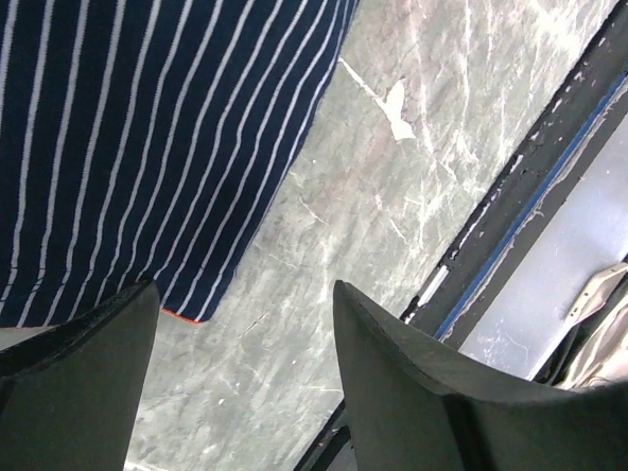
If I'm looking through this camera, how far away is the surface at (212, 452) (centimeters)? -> Around 23.1 centimeters
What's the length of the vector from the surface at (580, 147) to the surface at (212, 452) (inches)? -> Around 12.5 inches
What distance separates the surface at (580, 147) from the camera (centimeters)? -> Around 34.6 centimeters
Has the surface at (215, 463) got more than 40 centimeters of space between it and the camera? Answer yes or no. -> No
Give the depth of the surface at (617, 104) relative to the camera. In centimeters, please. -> Around 35.3 centimeters
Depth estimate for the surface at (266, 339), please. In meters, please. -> Around 0.212 meters
